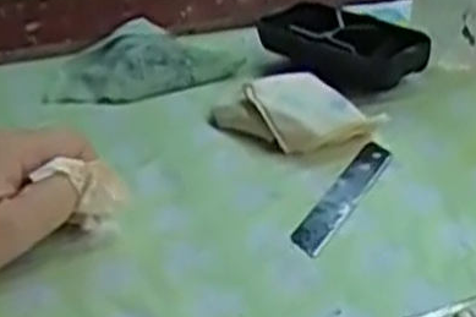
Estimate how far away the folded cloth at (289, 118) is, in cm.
49.6
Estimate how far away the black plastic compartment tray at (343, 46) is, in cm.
56.7
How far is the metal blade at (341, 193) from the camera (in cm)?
44.1
